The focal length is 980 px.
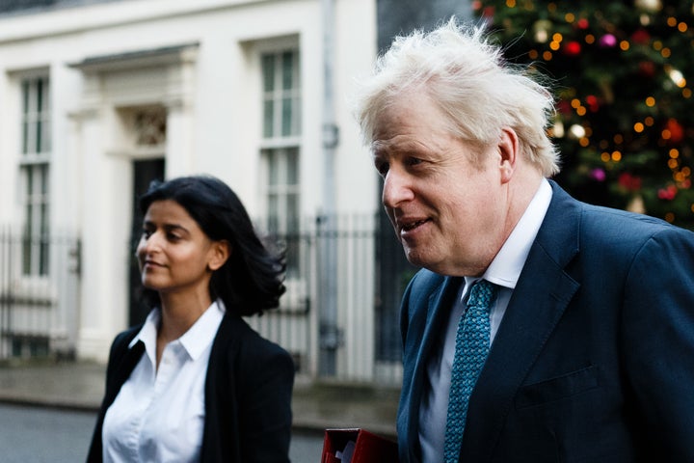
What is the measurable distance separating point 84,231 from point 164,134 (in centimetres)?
178

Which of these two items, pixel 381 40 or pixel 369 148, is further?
pixel 381 40

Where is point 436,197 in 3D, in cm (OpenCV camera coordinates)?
(18, -7, 197)

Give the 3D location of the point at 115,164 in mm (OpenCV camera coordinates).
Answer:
(-3257, -941, 13797)

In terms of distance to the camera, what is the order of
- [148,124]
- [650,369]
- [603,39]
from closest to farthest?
[650,369] → [603,39] → [148,124]

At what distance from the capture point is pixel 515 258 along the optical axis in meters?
2.03

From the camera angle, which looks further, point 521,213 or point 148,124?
point 148,124

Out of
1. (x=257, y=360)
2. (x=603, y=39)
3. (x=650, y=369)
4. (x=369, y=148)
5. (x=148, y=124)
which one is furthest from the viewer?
(x=148, y=124)

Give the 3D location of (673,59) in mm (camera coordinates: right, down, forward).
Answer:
(2822, -1488, 8492)

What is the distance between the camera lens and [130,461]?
320 cm

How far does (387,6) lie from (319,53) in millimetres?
993

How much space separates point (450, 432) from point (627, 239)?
0.53 meters

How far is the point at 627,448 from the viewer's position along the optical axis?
1812mm

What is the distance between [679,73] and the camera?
327 inches

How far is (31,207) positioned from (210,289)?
474 inches

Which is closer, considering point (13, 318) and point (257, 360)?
point (257, 360)

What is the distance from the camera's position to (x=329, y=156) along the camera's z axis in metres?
11.6

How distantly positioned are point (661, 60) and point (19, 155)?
32.9 feet

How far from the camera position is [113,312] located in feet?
44.9

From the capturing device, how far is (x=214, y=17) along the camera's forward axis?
12.7 metres

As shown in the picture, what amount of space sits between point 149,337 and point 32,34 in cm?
1224

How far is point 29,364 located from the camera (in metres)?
13.6

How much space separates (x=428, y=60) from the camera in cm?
202
